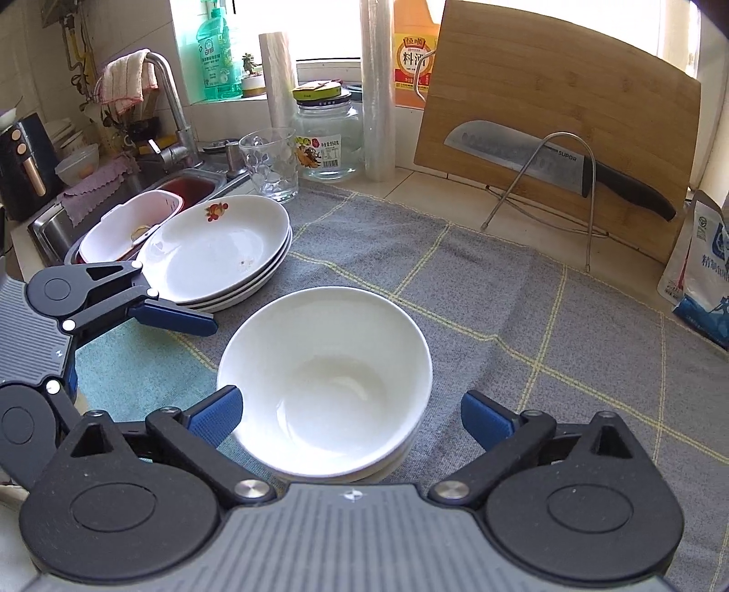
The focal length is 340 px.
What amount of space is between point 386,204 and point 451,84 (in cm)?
18.6

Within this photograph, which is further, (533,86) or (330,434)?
(533,86)

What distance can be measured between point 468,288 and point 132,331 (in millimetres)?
359

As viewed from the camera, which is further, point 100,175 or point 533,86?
point 100,175

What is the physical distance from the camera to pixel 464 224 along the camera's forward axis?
1.330 feet

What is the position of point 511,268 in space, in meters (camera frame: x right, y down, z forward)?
(0.176, -0.048, 0.344)

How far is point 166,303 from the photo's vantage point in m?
0.19

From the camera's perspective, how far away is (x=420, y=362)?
0.508 ft

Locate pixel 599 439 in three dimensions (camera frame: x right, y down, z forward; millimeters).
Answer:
(64, 33, 66)

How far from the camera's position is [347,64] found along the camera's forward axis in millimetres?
546

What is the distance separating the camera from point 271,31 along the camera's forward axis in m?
0.38

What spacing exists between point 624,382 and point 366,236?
12.62 inches

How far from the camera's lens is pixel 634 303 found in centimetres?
30.0

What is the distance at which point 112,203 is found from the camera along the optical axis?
0.78m

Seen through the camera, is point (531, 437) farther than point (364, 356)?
No

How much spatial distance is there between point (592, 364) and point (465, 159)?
10.91 inches

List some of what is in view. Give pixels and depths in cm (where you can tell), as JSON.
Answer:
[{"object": "cutting board", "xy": [560, 137], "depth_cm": 29.4}, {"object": "drinking glass", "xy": [269, 164]}, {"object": "top bowl", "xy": [324, 383], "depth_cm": 18.7}, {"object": "plates", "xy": [218, 255], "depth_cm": 37.0}, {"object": "grey checked towel", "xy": [524, 292], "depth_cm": 31.8}]

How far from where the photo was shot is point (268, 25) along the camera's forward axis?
58.2cm
